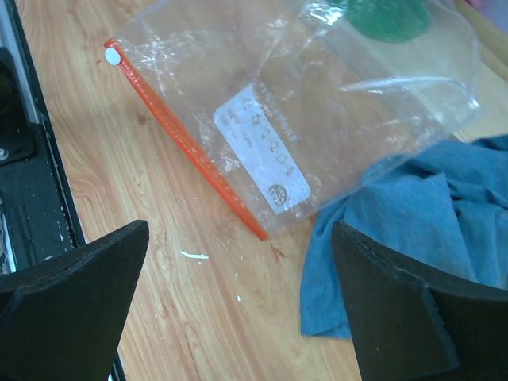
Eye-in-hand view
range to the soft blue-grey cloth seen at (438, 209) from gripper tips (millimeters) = 201
